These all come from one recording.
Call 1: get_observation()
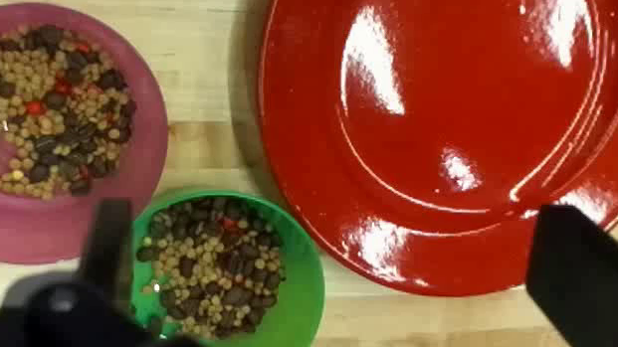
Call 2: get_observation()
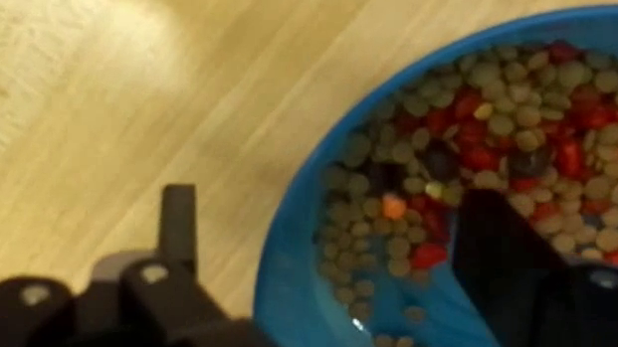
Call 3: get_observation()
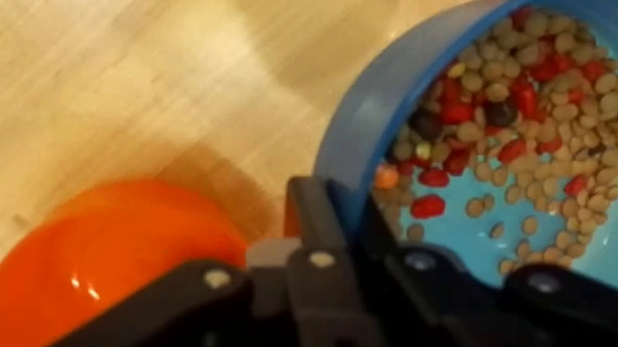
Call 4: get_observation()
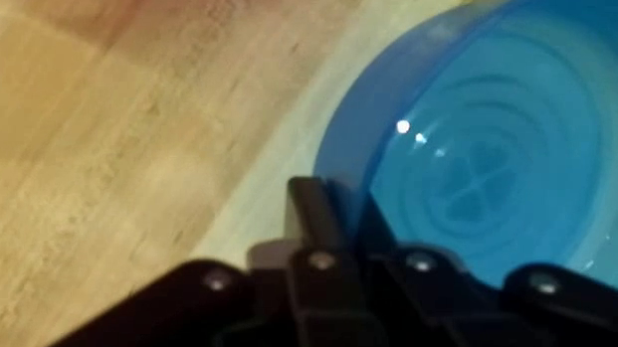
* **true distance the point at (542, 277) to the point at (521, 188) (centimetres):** 9.3
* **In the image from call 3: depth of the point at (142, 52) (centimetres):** 27.9
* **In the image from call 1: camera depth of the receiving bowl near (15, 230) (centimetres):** 33.1
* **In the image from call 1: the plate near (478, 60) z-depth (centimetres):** 40.8
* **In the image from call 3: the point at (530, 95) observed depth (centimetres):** 20.3
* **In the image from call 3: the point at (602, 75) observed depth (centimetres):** 20.3
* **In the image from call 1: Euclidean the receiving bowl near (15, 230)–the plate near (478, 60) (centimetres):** 25.6
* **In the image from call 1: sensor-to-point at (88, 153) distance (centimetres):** 34.5
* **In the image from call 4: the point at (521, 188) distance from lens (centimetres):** 21.7
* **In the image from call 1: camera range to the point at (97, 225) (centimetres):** 13.8
